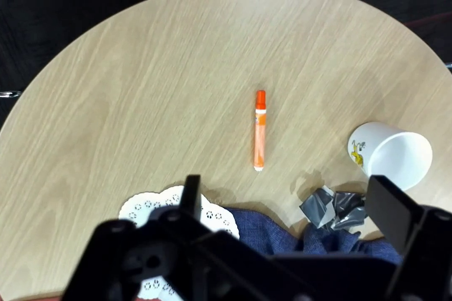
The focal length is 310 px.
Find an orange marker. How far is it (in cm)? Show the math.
Position in the image: (260, 94)
Edges: (258, 171), (261, 90)
Size in the image = √((261 − 258)² + (171 − 90)²) = 81 px
Physical size ≈ 13.0 cm
Depth = focal length × physical size ÷ size in the image = 310 × 13.0 ÷ 81 = 49.8 cm
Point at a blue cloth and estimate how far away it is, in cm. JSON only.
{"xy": [262, 234], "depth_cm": 55.4}
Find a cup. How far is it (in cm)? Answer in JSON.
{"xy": [391, 151], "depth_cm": 50.8}
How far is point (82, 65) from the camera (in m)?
0.433
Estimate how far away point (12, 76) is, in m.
1.149
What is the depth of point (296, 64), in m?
0.463
